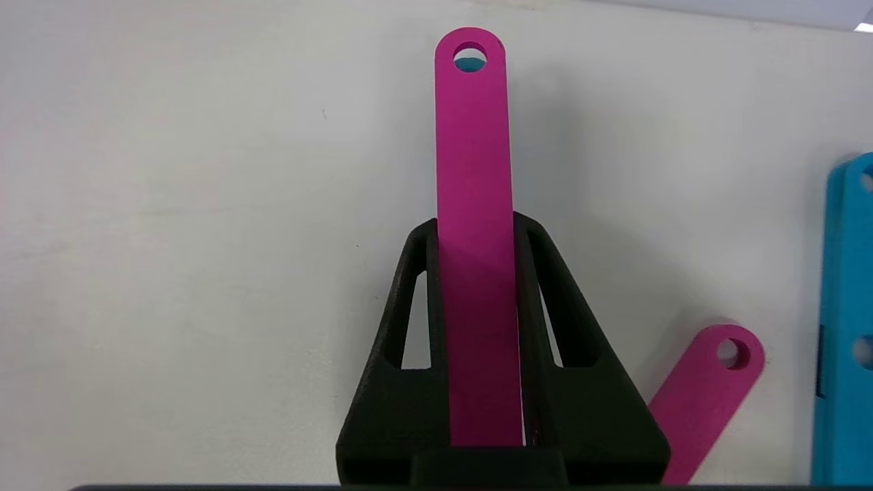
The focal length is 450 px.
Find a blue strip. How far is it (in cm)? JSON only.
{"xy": [846, 328], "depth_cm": 12.4}
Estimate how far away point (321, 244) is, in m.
0.152
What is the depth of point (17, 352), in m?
0.158
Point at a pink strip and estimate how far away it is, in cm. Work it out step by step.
Location: (471, 170)
Edge pixels: (436, 240), (513, 236)
Apparent span = sqrt((513 - 436)**2 + (240 - 236)**2) = 77 px
Physical span ~ 2.1 cm
Distance from the camera = focal length * physical span / apparent span = 450 * 2.1 / 77 = 12.3 cm
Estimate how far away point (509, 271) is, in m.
0.118
